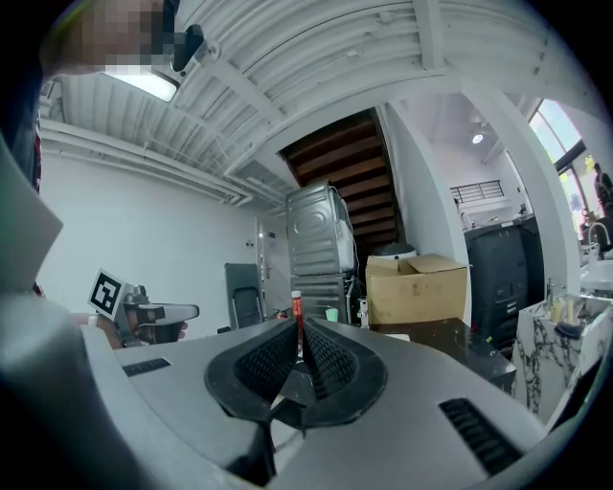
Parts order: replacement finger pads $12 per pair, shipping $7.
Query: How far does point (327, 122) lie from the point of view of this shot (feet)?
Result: 4.1 feet
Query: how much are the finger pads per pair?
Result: The finger pads are $12 per pair.
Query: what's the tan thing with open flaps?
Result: a cardboard box
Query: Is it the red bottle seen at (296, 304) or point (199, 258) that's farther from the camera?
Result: point (199, 258)
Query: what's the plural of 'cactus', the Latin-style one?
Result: cacti
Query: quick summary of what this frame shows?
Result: A wide fisheye view from a gripper with black jaws, with a slim red object by the jaw tips and a white room behind with a cardboard box, a staircase and stacked silver cases.
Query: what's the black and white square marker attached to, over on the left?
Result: another handheld gripper device
